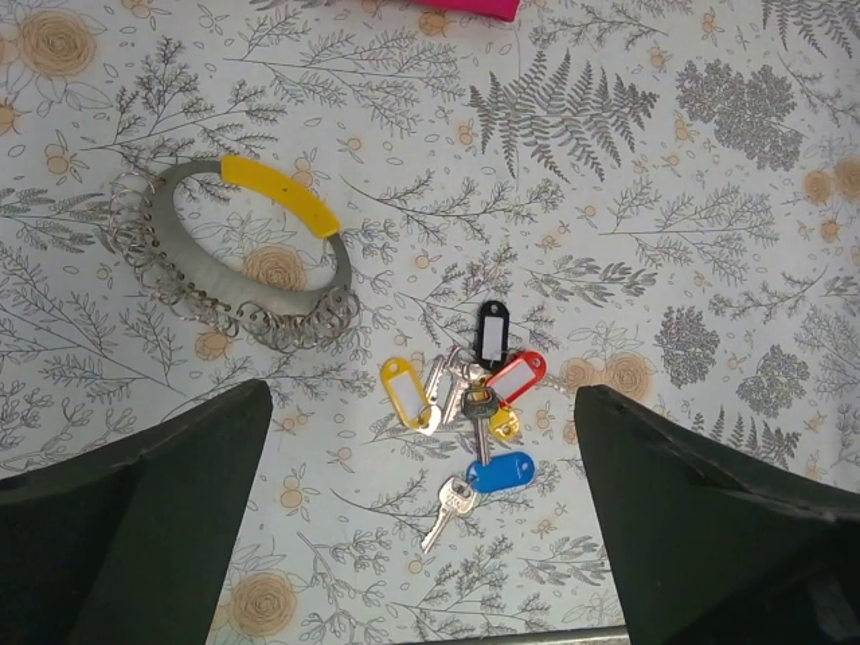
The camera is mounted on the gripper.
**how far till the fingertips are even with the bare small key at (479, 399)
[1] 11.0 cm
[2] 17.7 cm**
1

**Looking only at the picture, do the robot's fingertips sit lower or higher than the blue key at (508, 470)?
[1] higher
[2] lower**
1

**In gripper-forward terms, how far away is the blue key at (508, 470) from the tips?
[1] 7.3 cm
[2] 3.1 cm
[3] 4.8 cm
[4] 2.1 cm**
1

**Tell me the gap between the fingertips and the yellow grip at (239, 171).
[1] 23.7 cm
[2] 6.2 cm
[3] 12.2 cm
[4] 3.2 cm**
1

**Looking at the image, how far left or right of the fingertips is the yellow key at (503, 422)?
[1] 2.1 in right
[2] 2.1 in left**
1

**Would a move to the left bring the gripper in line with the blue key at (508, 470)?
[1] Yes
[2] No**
2

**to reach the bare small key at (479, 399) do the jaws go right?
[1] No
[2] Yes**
2

